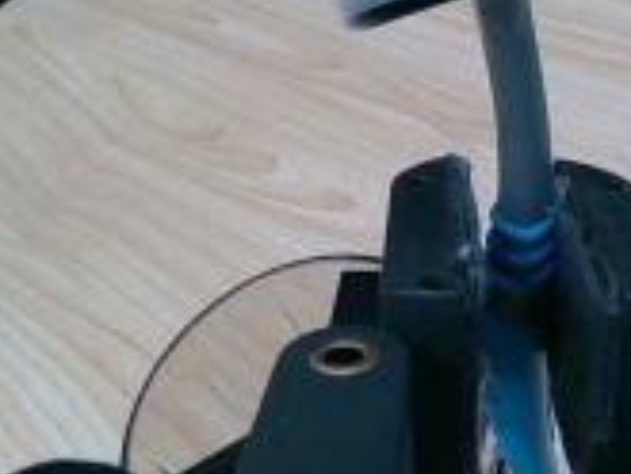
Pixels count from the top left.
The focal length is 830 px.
- the spot at (x=357, y=101) depth value: 380 mm
- range to the spot at (x=560, y=376): 91 mm
- camera range to the spot at (x=380, y=208): 333 mm
- more remote of the spot at (x=453, y=108) and the spot at (x=13, y=120): the spot at (x=13, y=120)
- the spot at (x=403, y=128) depth (from camera): 358 mm
- the spot at (x=296, y=97) range from camera: 397 mm
